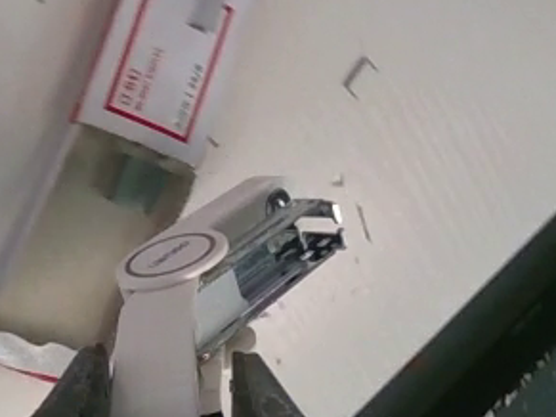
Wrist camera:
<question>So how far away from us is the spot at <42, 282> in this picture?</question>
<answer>Roughly 23.4 cm from the viewpoint.</answer>
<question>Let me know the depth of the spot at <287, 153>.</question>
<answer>I'd estimate 27.3 cm.</answer>
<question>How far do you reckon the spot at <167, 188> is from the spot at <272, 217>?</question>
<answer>roughly 6.8 cm</answer>
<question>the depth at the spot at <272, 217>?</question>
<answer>Roughly 19.0 cm from the viewpoint.</answer>
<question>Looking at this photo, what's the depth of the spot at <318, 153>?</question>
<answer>27.8 cm.</answer>
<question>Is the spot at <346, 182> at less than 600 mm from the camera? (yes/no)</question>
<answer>Yes</answer>
